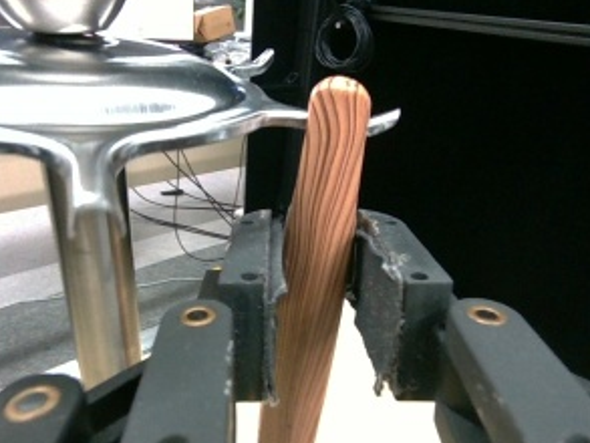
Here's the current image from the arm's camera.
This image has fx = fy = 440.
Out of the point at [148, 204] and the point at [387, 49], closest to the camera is the point at [387, 49].
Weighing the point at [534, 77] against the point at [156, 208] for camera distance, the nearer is the point at [534, 77].
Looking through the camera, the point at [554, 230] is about 1.07 metres away.
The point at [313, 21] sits 1.45 metres from the camera.
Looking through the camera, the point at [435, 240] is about 1.33 metres away.
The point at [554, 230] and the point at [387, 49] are 0.69 metres apart.
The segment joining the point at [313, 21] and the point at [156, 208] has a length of 1.44 metres.
